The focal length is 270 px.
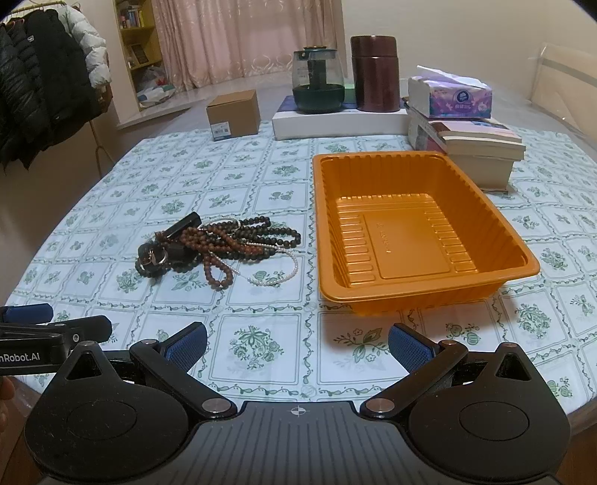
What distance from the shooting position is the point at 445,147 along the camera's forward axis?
0.36m

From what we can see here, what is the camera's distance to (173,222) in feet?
1.37

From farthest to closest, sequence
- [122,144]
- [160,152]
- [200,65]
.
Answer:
1. [200,65]
2. [122,144]
3. [160,152]

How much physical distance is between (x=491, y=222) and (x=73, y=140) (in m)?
1.81

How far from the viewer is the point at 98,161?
52.57 inches

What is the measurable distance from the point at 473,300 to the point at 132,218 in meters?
0.54

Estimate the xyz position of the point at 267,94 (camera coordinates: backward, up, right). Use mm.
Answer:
(-1059, 706, -132)

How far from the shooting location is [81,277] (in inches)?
13.59

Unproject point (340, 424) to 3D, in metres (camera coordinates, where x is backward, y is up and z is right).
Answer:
(-0.051, -0.035, 0.009)

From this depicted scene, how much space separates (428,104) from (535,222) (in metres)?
0.26

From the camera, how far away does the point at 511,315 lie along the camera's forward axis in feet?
0.74

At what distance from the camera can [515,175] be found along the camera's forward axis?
0.42m

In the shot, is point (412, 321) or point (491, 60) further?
point (491, 60)

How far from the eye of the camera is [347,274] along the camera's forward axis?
11.79 inches

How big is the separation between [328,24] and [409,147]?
1.68m

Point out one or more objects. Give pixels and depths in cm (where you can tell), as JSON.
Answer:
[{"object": "brown canister", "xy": [375, 73], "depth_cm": 51.2}, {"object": "thin pearl string", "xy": [295, 268]}, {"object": "tissue pack", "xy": [453, 93], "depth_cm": 34.6}, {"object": "empty orange tray", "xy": [425, 287], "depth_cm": 19.8}, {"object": "glass teapot", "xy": [317, 84]}]

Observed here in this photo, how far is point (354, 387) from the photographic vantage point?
21.3cm

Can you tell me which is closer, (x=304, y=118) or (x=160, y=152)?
(x=304, y=118)
